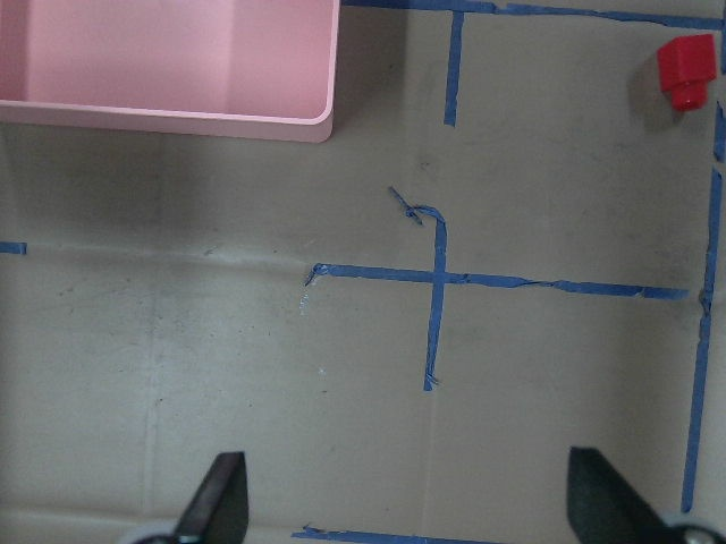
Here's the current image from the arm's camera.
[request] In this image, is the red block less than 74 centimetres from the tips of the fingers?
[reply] yes
